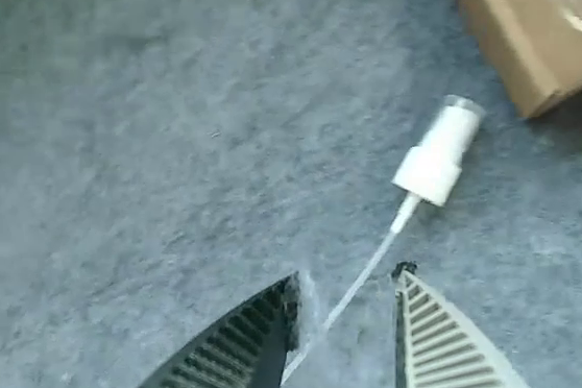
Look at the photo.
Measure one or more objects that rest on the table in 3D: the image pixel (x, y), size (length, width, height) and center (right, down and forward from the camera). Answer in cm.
1. white spray pump: [429, 171], [13.4, 2.2, 1.7], [4.1, 2.2, 19.8] cm

